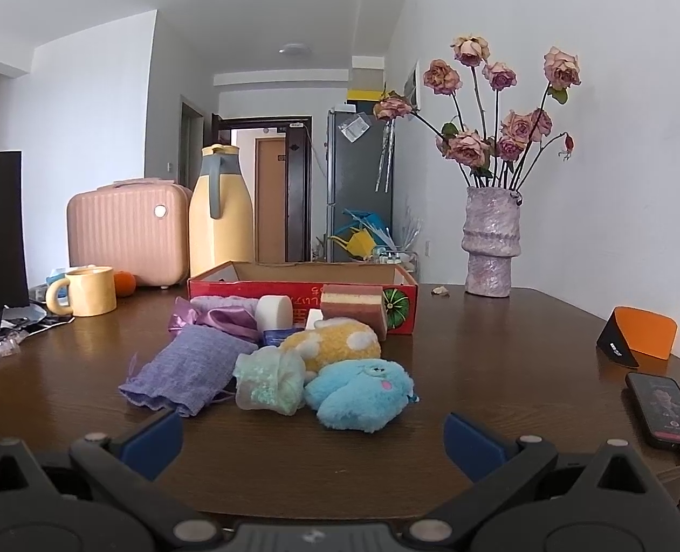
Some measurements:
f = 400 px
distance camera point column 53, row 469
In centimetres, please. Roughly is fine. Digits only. 7
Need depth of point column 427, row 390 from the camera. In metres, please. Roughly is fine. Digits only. 0.39
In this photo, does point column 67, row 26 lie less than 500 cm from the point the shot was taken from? yep
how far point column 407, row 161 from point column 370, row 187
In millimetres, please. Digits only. 648
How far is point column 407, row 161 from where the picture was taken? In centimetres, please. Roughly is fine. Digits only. 281
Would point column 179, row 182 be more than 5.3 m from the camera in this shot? nope
